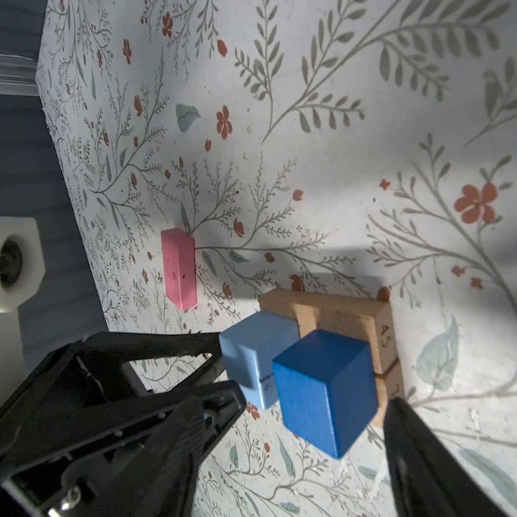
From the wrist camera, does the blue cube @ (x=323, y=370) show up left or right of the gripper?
Should be right.
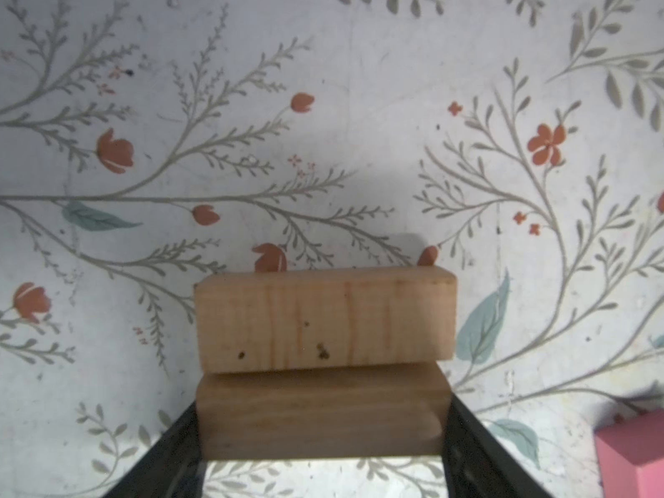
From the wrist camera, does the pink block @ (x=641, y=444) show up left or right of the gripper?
Should be right.
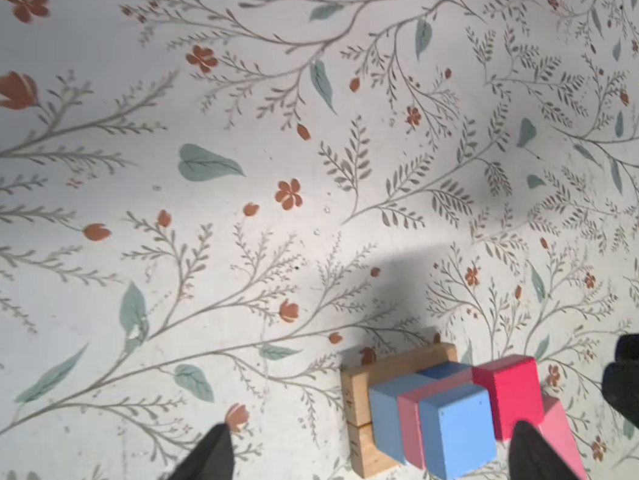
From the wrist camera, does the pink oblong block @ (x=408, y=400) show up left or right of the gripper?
Should be right.
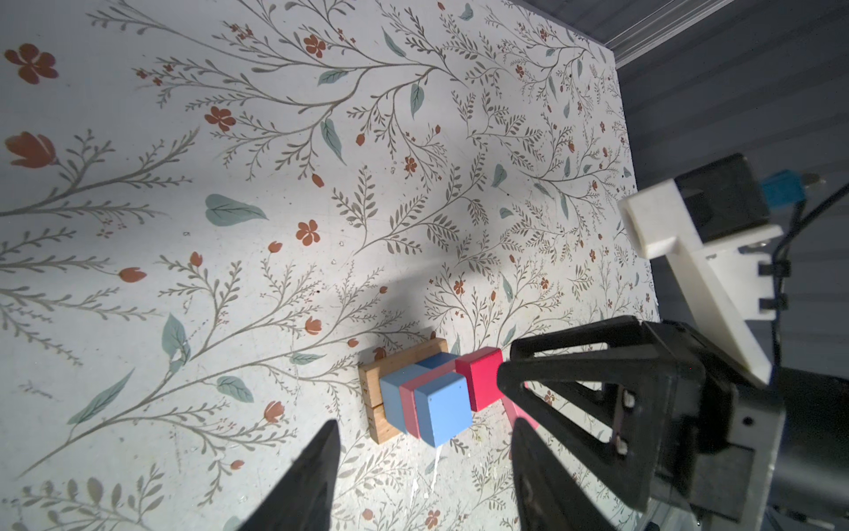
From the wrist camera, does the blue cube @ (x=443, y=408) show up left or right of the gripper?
Should be right.
